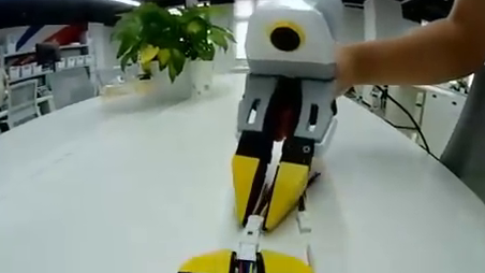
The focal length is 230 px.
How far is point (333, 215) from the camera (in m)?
0.167
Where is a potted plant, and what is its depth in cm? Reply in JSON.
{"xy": [158, 39], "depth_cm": 52.1}
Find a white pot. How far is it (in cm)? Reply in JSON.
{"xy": [203, 69], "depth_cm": 63.1}
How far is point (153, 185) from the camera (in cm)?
21.0
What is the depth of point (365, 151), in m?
0.289
